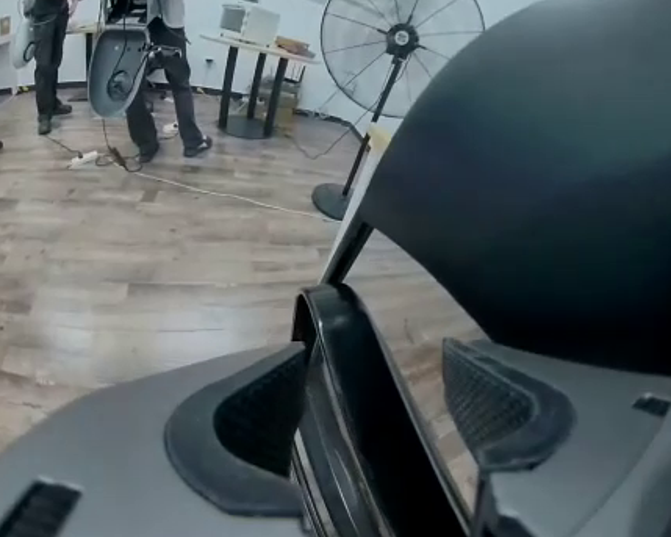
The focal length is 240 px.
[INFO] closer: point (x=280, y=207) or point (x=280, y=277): Point (x=280, y=277)
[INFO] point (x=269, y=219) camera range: 130 centimeters
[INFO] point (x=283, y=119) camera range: 234 centimeters
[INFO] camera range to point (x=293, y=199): 148 centimeters
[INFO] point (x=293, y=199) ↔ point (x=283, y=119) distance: 152 centimeters
